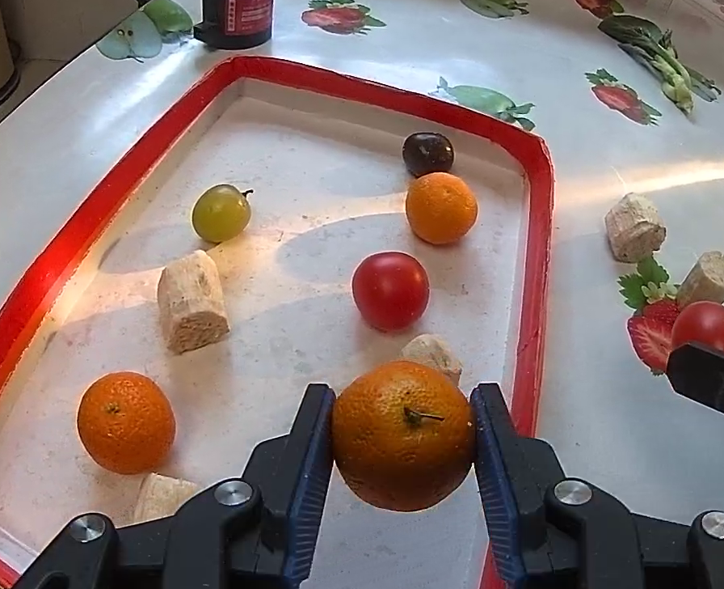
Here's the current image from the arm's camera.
The red-rimmed tray near [540, 257] sits 22.3 centimetres from the camera.
Seen from the camera, the point at [159, 513] lies at a depth of 13.7 centimetres.
In camera coordinates, the point at [600, 444] has a depth of 19.5 centimetres.
The point at [425, 180] lies at a distance from the red-rimmed tray near [540, 257] of about 6.6 centimetres.
